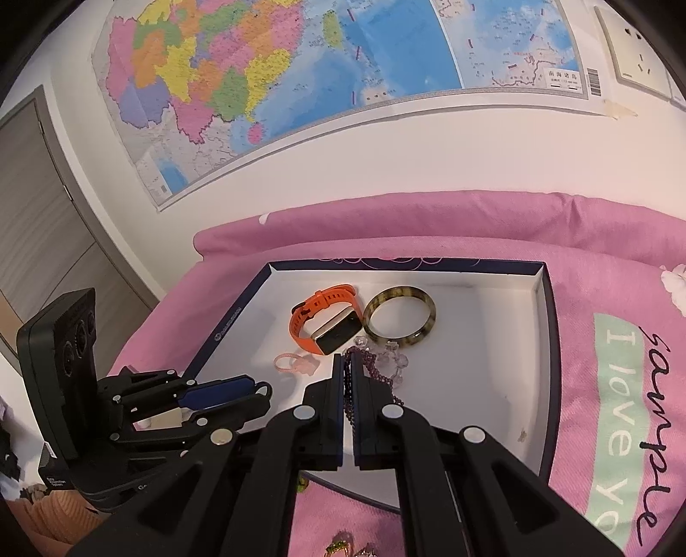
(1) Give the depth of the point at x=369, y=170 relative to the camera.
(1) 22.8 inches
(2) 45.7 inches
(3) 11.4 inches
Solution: (3) 11.4 inches
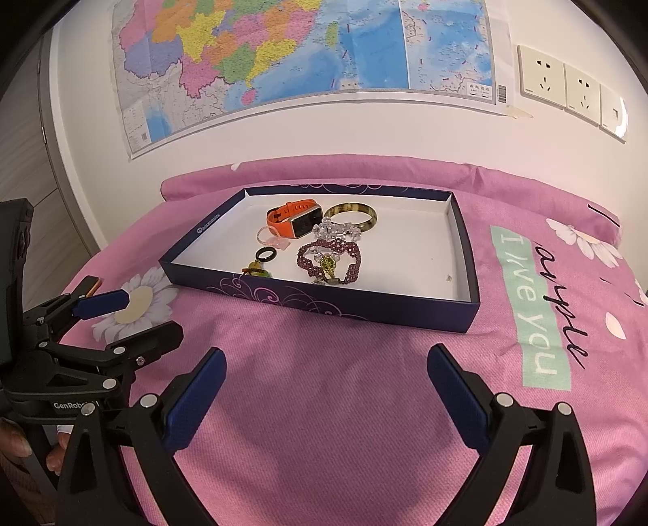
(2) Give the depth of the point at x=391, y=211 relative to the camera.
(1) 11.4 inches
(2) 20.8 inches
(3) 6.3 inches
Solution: (1) 11.4 inches
